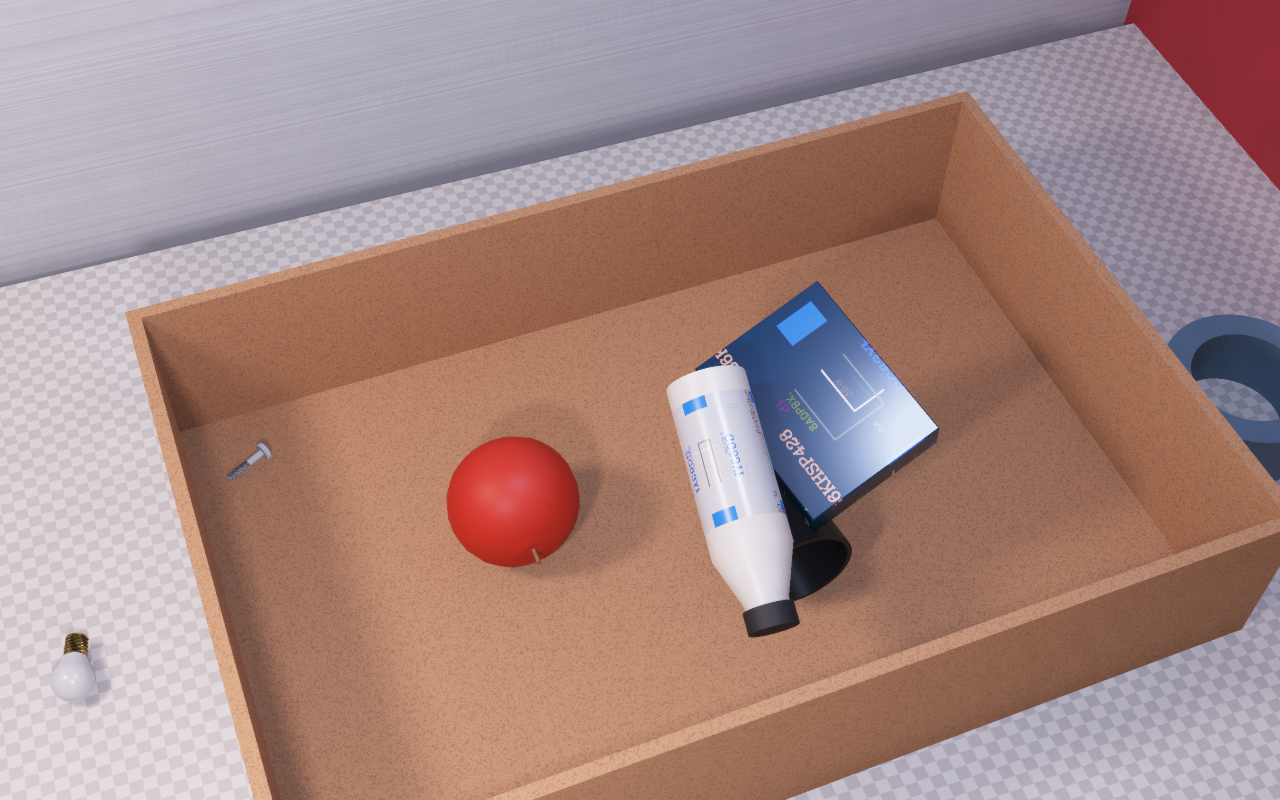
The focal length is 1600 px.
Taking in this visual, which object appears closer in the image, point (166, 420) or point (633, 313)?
point (166, 420)

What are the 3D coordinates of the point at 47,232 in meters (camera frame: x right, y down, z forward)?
(-0.433, -0.122, 1.170)

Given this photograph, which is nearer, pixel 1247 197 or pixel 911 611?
pixel 911 611

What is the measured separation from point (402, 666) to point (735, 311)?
36.5cm

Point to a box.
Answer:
[826,405]

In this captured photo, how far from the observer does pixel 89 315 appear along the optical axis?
1.159 m

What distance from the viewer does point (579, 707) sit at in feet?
3.169

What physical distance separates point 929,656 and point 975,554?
0.195 meters

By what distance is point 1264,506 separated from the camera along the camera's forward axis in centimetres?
93.8

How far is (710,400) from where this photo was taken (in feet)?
3.004

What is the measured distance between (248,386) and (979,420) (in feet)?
1.645

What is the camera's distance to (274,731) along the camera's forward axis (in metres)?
0.952

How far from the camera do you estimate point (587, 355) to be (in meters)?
1.140

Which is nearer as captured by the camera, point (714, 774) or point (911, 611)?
point (714, 774)

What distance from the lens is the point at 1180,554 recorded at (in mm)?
903

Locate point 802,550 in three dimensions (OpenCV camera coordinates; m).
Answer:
(0.104, 0.097, 1.027)

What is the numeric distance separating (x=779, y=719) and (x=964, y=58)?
730 millimetres

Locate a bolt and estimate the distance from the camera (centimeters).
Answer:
(250, 461), 106.6 centimeters

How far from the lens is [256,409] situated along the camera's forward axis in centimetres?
110.3
